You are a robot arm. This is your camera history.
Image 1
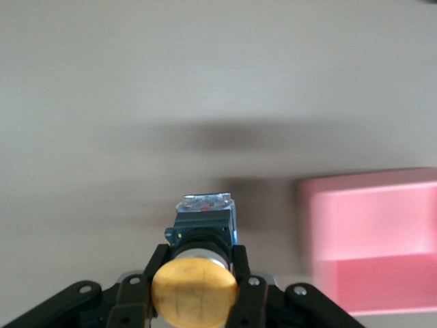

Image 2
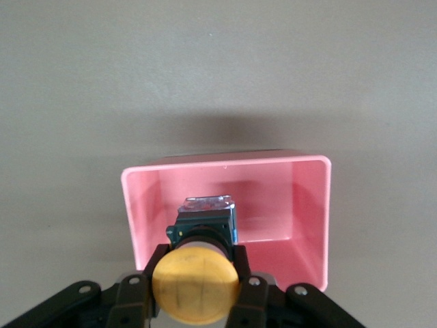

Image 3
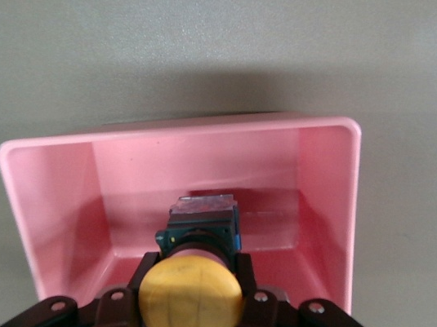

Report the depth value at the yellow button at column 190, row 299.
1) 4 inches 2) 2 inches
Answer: 1
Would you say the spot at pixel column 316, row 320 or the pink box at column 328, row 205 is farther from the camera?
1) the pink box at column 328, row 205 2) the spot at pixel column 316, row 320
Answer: 1
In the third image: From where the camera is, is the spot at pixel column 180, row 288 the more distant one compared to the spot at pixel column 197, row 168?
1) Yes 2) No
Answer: 2
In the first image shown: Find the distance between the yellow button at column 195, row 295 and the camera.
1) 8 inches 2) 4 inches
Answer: 2
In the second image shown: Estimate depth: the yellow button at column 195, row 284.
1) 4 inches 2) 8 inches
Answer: 1
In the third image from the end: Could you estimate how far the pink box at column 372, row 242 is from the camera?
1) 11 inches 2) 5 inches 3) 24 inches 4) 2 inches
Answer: 1
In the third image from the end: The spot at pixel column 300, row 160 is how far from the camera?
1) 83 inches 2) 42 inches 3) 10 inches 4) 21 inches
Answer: 3
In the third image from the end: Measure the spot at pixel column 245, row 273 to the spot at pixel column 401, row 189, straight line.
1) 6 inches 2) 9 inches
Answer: 2
